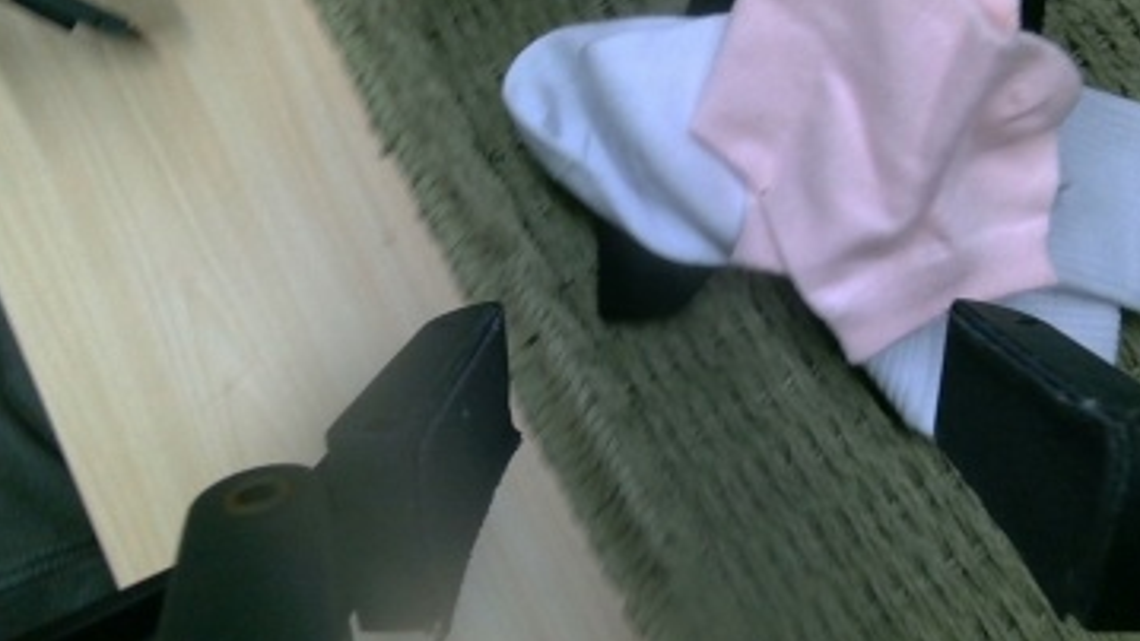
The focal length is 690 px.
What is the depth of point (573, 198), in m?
0.246
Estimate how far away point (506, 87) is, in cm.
21.5
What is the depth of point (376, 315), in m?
0.255
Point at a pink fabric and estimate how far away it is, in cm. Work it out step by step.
Pixel: (884, 99)
Opposite edges: (703, 142), (1055, 142)
Size in the image = 1055 - 703 = 352 px
Actual size ≈ 10.1 cm
Depth = focal length · actual size / size in the image = 690 · 10.1 / 352 = 19.8 cm
